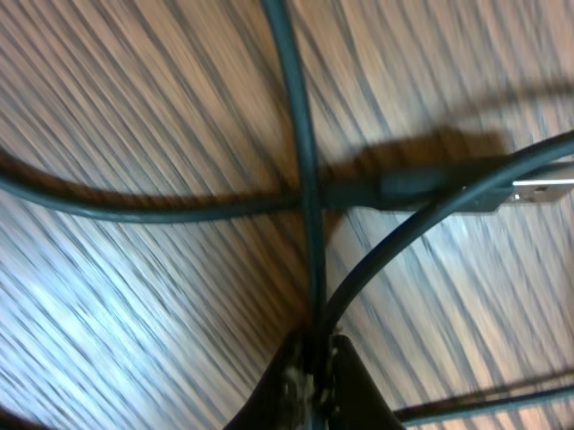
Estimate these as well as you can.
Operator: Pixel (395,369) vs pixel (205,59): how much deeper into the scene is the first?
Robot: 2.2 centimeters.
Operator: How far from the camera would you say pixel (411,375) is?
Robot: 10.2 centimeters.
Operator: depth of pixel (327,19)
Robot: 7.8 centimeters.
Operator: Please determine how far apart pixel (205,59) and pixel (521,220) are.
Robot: 8.2 centimeters.
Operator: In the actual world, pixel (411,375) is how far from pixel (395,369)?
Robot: 0.5 centimeters.
